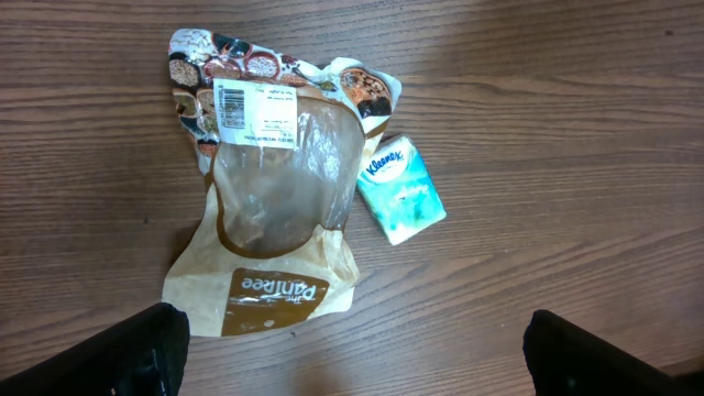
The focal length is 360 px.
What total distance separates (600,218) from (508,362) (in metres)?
0.182

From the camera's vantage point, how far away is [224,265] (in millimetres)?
248

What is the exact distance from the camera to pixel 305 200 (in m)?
0.246

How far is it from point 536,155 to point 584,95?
0.231ft

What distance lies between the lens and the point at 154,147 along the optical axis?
257mm

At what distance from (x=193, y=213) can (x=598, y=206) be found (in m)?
0.384

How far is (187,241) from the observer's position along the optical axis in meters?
0.279

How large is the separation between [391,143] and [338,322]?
171 millimetres

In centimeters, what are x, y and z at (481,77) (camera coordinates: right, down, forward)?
(10.7, -10.2, 29.9)

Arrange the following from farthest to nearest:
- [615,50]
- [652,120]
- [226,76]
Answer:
[652,120]
[615,50]
[226,76]

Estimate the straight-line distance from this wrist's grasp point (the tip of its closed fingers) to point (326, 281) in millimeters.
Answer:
170

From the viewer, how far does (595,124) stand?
1.103 ft

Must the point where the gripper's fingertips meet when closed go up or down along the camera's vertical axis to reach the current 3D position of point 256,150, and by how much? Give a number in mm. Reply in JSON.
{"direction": "up", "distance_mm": 65}

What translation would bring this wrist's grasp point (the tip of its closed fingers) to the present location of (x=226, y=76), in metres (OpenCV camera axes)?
(-0.074, -0.106, 0.113)

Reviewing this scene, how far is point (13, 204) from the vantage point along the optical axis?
9.68 inches

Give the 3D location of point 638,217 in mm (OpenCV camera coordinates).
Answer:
(304, 19, 377)

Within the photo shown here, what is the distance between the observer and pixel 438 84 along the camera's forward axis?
29.2 centimetres

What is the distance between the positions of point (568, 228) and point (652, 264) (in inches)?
5.30

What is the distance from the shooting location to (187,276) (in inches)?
9.80

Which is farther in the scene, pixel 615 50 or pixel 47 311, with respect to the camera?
pixel 615 50

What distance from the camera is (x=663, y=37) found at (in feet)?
1.081

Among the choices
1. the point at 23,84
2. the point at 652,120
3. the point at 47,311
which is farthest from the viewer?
the point at 652,120

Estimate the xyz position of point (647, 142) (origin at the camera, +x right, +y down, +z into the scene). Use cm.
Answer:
(29.4, -5.7, 35.5)

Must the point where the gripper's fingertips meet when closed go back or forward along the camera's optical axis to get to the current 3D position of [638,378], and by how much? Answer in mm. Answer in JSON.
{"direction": "back", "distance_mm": 35}

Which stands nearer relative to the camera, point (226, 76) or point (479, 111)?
point (226, 76)

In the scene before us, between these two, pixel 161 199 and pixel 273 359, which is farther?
pixel 273 359

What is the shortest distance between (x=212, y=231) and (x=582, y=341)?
9.77 inches
